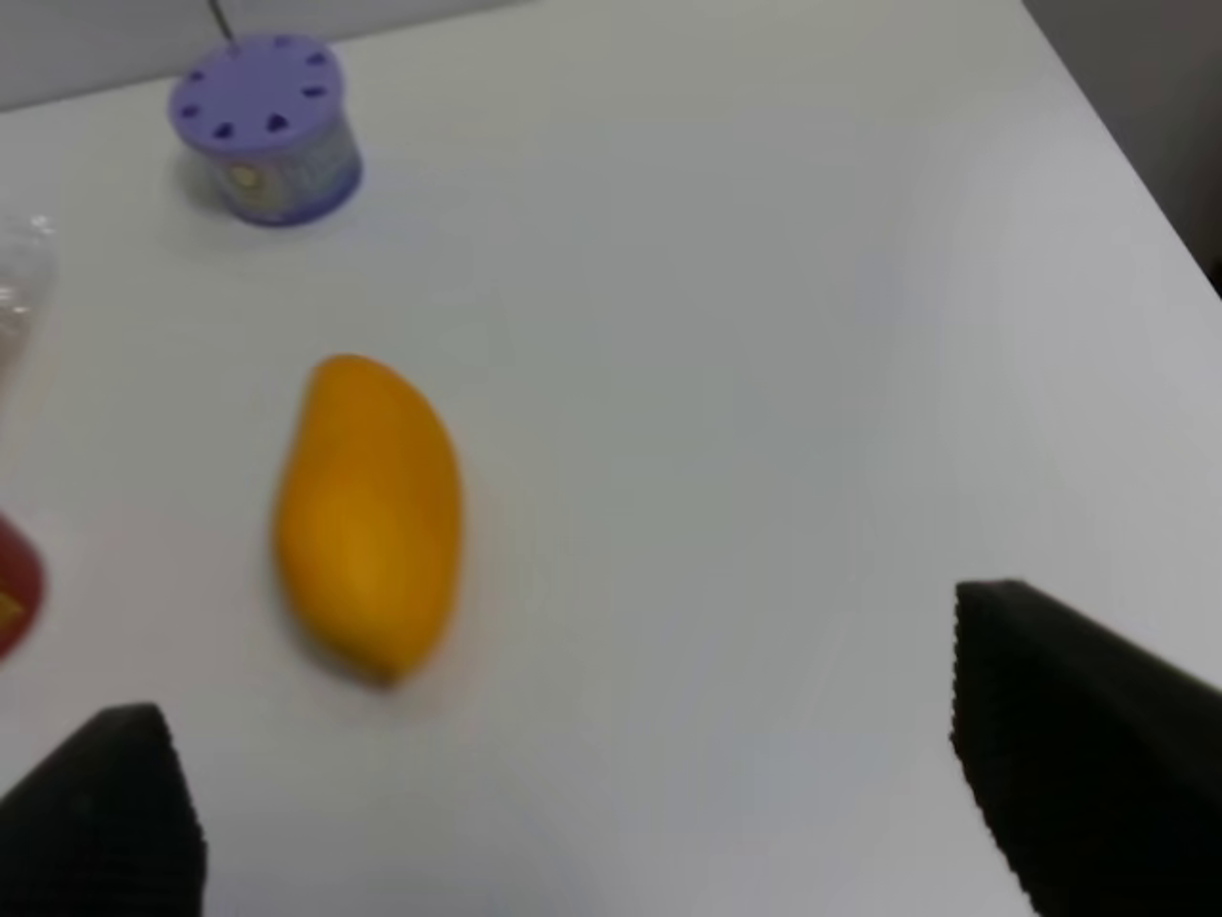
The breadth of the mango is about 6.4 centimeters.
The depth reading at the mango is 39.5 centimeters.
